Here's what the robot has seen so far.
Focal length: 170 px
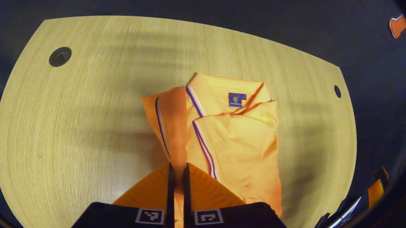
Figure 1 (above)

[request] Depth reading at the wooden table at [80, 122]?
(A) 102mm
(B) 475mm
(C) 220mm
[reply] C
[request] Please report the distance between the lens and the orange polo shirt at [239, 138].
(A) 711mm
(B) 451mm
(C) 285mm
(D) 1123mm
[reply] C
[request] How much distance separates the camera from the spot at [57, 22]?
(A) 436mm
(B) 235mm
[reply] B
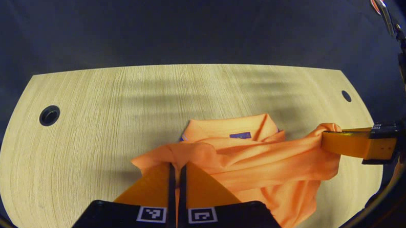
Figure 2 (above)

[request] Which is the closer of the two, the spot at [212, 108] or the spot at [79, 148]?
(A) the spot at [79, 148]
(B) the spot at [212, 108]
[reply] A
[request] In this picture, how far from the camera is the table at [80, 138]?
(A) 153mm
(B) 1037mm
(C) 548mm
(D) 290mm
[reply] D
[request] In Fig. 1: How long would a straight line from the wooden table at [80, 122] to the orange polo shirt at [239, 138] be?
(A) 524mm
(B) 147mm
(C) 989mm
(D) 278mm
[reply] D
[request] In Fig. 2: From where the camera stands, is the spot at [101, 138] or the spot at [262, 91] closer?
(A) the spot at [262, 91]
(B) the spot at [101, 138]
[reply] B
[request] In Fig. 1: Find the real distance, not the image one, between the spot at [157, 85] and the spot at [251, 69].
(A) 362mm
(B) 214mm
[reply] B
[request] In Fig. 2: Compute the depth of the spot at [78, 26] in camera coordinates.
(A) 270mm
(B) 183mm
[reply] A
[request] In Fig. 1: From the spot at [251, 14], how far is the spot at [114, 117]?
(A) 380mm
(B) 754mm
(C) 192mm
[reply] A
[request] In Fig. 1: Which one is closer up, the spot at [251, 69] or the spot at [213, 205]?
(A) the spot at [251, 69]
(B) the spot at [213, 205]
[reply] B
